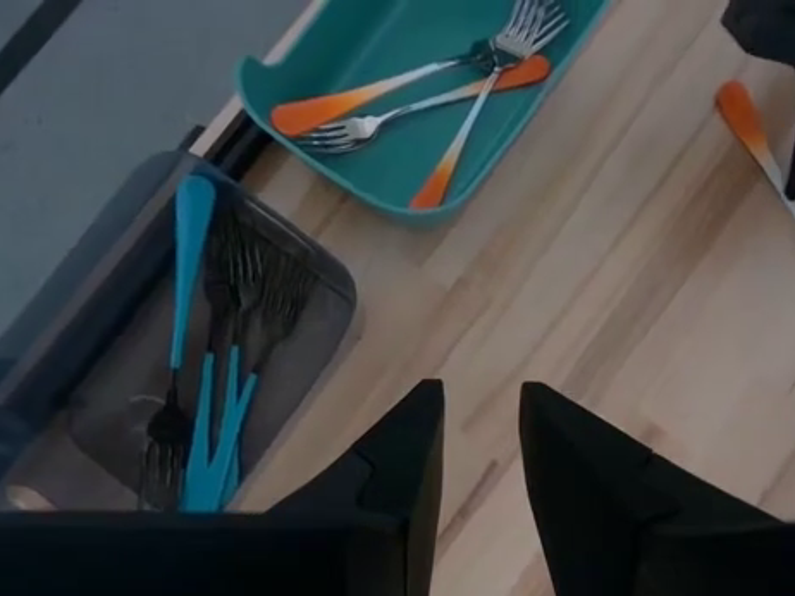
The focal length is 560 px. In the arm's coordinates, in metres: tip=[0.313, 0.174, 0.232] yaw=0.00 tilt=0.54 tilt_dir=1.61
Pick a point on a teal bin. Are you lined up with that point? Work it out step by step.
Teal bin: pixel (258, 78)
Where the gripper would land: (467, 422)
Error right in the image ≈ -0.116 m
Error up in the image ≈ 0.188 m
Image right, in the arm's axes = (cos(yaw), sin(yaw)) = (cos(0.00), sin(0.00)) = (1.000, 0.000)
Image up, in the arm's axes = (-sin(yaw), cos(yaw)) = (0.000, 1.000)
Move = error right × image right + error up × image up = -0.116 × (1.000, 0.000) + 0.188 × (0.000, 1.000) = (-0.116, 0.188) m
Goal = tip + move = (0.313, 0.174) + (-0.116, 0.188) = (0.197, 0.362) m
Length of the move = √((-0.116)² + 0.188²) = 0.221 m
Lined up (within 0.02 m)? 0.221 ≥ 0.02, so no
